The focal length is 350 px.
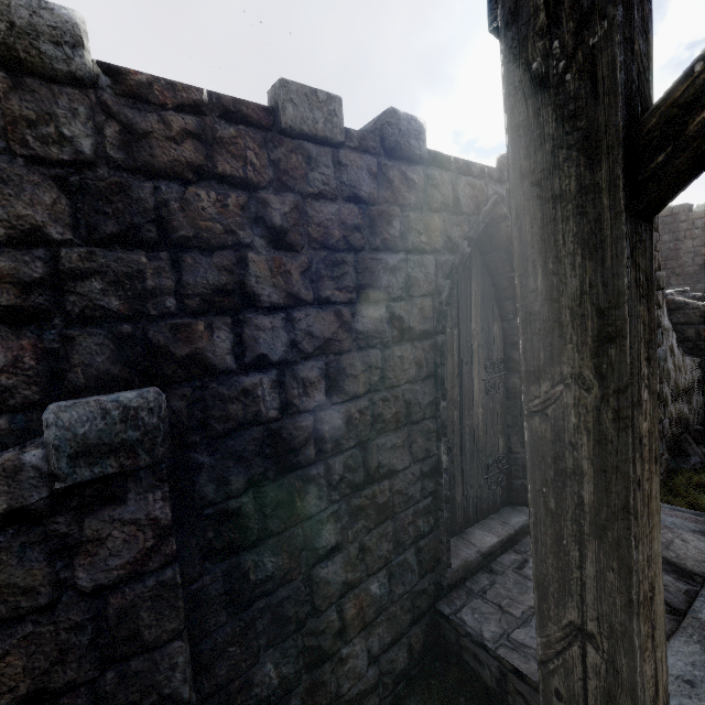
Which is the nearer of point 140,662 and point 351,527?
point 140,662

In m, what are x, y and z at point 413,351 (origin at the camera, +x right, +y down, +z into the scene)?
(0.60, -0.01, 3.44)

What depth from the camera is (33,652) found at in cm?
165

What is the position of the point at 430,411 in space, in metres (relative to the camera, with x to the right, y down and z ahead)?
(0.80, 0.61, 3.63)

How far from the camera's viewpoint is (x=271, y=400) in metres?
2.57

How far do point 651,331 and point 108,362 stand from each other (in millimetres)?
2409

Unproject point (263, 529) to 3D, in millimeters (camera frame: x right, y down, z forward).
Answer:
(-640, 1275, 2543)

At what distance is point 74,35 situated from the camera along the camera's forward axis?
5.92 ft

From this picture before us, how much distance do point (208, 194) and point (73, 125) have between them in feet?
2.32

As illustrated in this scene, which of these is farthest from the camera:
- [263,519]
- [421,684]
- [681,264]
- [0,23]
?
[681,264]

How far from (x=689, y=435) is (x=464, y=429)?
25.1ft

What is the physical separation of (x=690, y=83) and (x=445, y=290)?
285cm

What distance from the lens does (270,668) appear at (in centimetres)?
258

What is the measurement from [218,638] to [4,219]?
2.75m

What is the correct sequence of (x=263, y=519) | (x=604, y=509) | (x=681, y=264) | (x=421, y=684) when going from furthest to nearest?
(x=681, y=264)
(x=421, y=684)
(x=263, y=519)
(x=604, y=509)

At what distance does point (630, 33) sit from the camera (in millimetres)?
858

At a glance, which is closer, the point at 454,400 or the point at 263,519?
the point at 263,519

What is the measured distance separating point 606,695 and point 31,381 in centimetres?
264

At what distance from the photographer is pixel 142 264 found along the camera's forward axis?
6.72ft

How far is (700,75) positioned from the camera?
2.49ft

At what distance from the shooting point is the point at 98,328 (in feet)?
6.33

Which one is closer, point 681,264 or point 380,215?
point 380,215

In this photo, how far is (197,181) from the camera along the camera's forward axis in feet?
7.30
